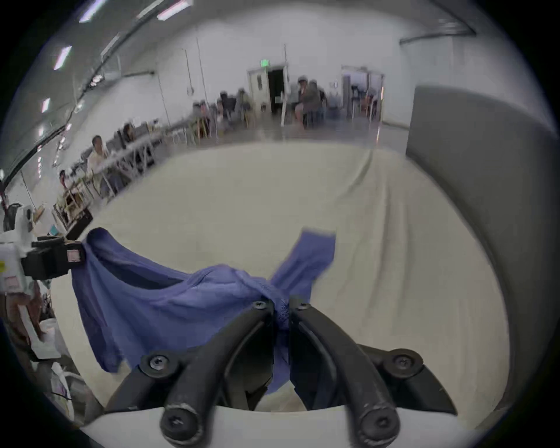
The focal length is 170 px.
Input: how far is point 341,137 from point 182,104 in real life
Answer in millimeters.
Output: 7161 mm.
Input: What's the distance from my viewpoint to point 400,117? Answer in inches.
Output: 183.1 in.
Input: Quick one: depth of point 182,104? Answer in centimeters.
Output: 537.8 cm.
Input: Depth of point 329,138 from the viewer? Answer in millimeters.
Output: 3024 mm.
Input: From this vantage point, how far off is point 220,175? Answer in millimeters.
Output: 727 mm.
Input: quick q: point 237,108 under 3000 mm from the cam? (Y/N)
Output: N.
